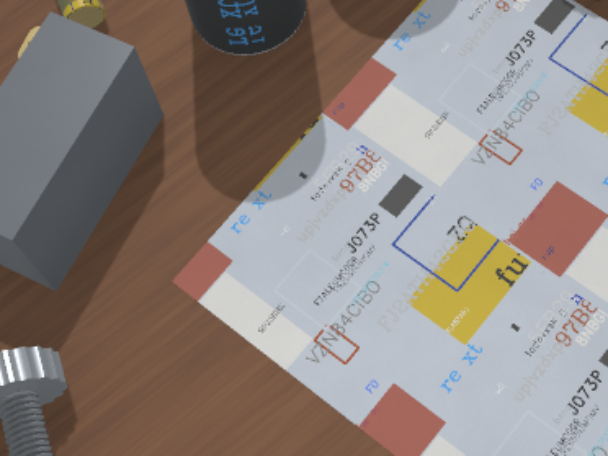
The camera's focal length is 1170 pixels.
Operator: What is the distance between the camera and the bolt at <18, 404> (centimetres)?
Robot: 44.5
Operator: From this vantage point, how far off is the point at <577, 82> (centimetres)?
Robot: 50.6
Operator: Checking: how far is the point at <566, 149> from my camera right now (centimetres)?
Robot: 49.4
